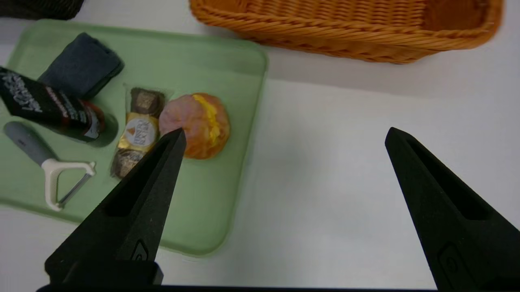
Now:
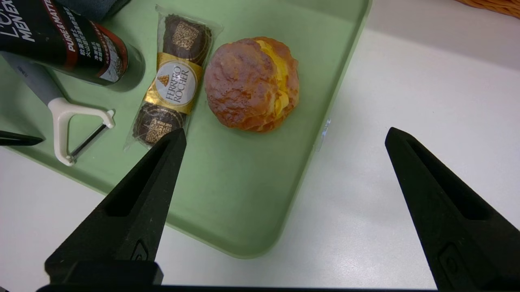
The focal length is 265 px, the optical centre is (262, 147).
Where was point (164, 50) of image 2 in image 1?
[130, 111]
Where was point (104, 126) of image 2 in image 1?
[87, 175]
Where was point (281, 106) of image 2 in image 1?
[215, 135]
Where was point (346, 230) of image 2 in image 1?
[280, 222]
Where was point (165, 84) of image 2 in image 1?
[132, 133]
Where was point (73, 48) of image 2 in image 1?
[66, 115]
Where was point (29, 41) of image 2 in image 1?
[39, 112]
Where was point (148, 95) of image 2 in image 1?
[120, 142]
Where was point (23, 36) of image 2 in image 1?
[35, 109]
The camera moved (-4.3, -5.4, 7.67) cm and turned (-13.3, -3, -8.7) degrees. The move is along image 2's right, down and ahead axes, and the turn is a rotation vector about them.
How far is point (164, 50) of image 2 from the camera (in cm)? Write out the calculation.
Match in image 1: (130, 111)
Lens distortion: small
Without the rotation = (130, 111) rotated by (13.3, 3, 8.7) degrees = (150, 27)
Parallax in y = 27 − 50 = -23 px
Pixels from centre = 27 − 147 = -120 px
Depth = (focal length × move down − pixels from centre × move ahead) / parallax = (265 × (-5.4) − (-120) × 7.67) / (-23) = (-1431 − (-920.4)) / (-23) = -510.6 / (-23) = 22.2 cm
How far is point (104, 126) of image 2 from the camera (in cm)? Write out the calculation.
Match in image 1: (87, 175)
Lens distortion: small
Without the rotation = (87, 175) rotated by (13.3, 3, 8.7) degrees = (107, 88)
Parallax in y = 88 − 126 = -38 px
Pixels from centre = 88 − 147 = -59 px
Depth = (focal length × move down − pixels from centre × move ahead) / parallax = (265 × (-5.4) − (-59) × 7.67) / (-38) = (-1431 − (-452.53)) / (-38) = -978.47 / (-38) = 25.7 cm
